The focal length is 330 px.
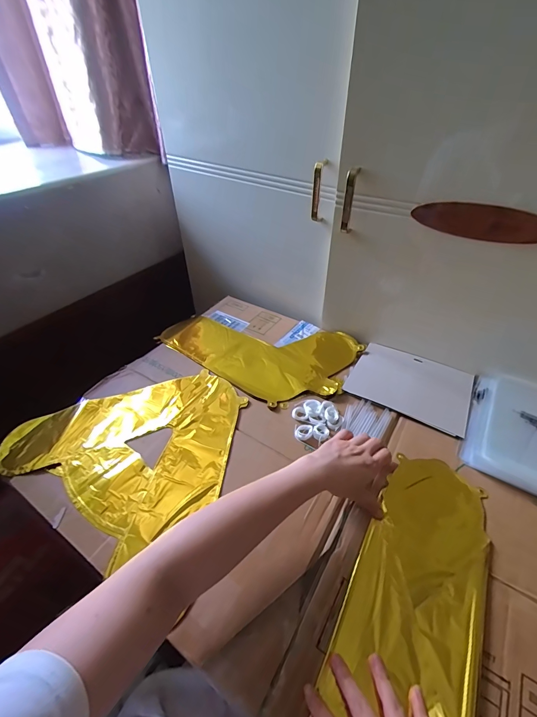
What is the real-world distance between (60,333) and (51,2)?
3.015ft

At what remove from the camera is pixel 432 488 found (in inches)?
18.52

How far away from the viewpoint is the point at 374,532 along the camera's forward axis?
1.413ft

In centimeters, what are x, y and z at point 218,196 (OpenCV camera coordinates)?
(-13.6, -44.1, 90.9)

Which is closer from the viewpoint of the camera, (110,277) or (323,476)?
(323,476)

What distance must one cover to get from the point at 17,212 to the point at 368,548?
890 millimetres

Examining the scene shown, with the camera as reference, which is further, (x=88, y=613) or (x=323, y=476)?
(x=323, y=476)

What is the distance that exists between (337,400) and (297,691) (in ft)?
1.241

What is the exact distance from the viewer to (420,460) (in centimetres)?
50.6

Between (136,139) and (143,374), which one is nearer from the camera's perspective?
(143,374)

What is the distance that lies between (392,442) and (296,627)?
0.284m

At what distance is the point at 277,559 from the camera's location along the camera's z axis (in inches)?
16.04

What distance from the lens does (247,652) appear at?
350 millimetres

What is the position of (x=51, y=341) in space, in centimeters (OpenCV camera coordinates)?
(-58.3, -4.7, 89.6)

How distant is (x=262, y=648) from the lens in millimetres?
352

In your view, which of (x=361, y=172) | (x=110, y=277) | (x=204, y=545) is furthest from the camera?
(x=110, y=277)

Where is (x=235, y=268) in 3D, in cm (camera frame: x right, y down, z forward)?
(-10.2, -27.7, 103.4)

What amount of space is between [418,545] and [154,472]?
368 mm

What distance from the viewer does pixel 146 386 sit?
0.609m

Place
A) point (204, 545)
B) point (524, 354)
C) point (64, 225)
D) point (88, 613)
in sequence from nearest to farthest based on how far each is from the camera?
point (88, 613) → point (204, 545) → point (524, 354) → point (64, 225)

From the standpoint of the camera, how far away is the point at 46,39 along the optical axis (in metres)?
0.972

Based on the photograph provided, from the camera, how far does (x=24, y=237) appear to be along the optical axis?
2.394 ft

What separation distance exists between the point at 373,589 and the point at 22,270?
0.918 metres
